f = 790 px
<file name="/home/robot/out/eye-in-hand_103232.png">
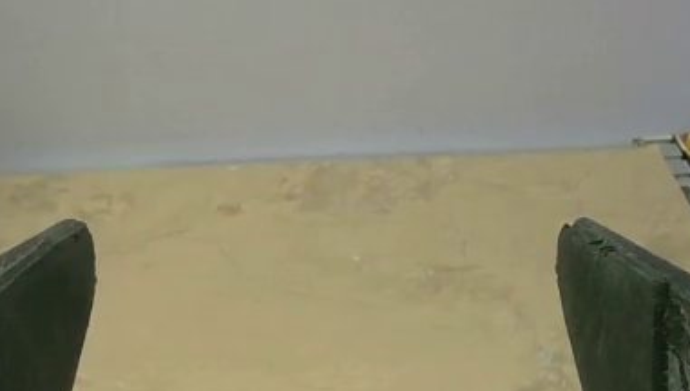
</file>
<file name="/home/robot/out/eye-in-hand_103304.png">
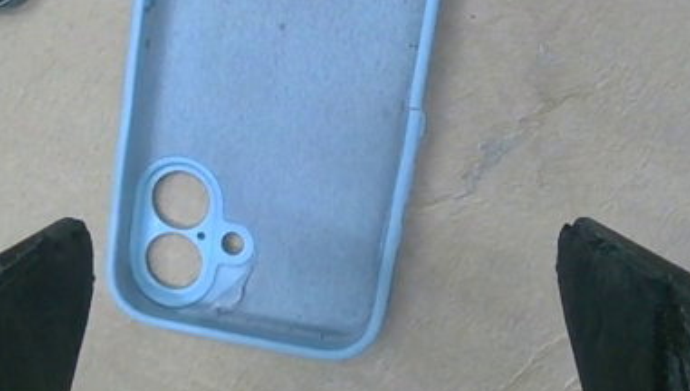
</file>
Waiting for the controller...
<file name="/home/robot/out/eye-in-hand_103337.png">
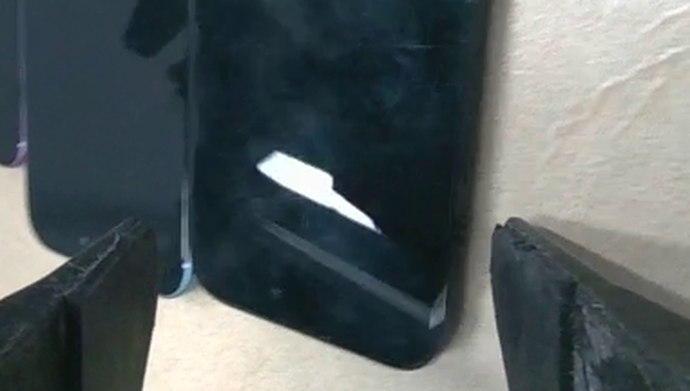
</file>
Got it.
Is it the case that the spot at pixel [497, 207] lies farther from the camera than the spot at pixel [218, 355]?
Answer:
No
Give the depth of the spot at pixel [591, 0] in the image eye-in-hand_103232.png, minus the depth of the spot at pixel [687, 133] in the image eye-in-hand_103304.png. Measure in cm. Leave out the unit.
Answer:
49.6
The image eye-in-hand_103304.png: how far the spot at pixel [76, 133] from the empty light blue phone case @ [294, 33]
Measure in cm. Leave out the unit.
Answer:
6.8
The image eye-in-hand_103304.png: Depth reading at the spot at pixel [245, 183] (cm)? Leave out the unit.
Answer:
21.1
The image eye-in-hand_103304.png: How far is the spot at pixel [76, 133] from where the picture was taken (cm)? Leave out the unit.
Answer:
21.7
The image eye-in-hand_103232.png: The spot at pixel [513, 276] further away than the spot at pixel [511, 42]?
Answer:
No
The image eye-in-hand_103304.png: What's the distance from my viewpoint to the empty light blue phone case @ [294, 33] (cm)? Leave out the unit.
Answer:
20.2
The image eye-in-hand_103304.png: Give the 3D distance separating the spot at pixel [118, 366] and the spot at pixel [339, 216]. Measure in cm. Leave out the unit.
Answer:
7.9
